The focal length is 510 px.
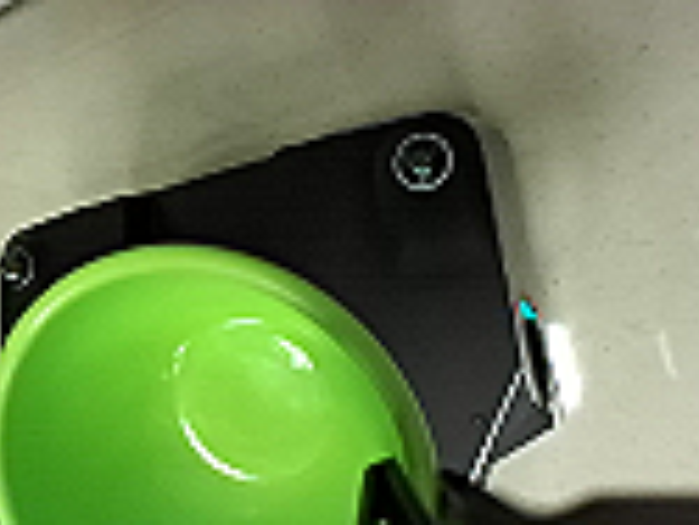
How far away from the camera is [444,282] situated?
452 mm

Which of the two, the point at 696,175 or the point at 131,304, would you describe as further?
the point at 696,175

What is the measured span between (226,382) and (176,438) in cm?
2.5

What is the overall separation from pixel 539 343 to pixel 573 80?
1.321ft

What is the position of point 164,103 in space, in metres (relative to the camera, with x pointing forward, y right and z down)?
(0.914, -0.336, -0.291)

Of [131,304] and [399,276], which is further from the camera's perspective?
[399,276]

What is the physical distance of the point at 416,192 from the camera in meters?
0.47

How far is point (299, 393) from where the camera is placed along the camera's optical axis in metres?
0.17

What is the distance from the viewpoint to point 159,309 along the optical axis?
17.0 cm

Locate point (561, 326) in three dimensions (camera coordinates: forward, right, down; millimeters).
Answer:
(688, 286, 87)

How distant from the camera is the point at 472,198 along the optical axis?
0.45 metres

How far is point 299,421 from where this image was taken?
0.574ft

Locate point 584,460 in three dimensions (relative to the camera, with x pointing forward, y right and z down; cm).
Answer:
(68.3, 31.4, 26.7)

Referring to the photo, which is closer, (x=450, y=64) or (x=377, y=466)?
(x=377, y=466)

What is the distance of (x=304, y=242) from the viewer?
50.2 centimetres

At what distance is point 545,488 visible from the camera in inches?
27.53

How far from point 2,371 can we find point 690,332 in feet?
2.38

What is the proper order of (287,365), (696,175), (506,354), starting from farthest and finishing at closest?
(696,175) > (506,354) > (287,365)

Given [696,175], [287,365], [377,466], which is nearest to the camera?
[377,466]

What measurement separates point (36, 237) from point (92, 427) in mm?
598

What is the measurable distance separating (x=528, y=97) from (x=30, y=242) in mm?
696

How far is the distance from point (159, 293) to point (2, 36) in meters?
1.22

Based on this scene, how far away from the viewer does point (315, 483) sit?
0.564ft
